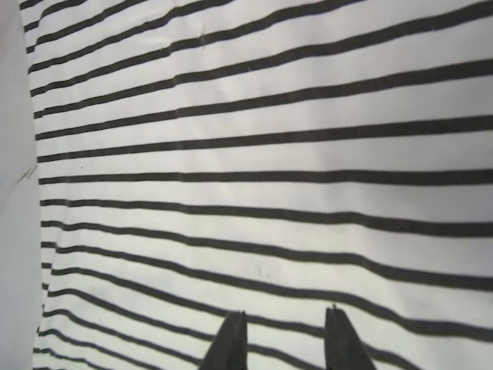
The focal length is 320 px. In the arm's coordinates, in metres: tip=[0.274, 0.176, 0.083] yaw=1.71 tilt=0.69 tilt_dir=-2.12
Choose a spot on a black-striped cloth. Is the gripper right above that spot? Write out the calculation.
Black-striped cloth: at (314, 96)
Spot straight below the gripper: (352, 255)
Gap right in the image ≈ -0.019 m
Gap up in the image ≈ 0.069 m
Image right, in the arm's axes = (cos(yaw), sin(yaw)) = (cos(1.71), sin(1.71)) = (-0.139, 0.990)
Image up, in the arm's axes = (-sin(yaw), cos(yaw)) = (-0.990, -0.139)
Move = gap right · image right + gap up · image up = -0.019 · (-0.139, 0.990) + 0.069 · (-0.990, -0.139) = (-0.066, -0.028) m
Goal = tip + move = (0.274, 0.176) + (-0.066, -0.028) = (0.208, 0.148) m
Distance to move = √((-0.066)² + (-0.028)²) = 0.072 m
Lined up (within 0.02 m)? 0.072 ≥ 0.02, so no
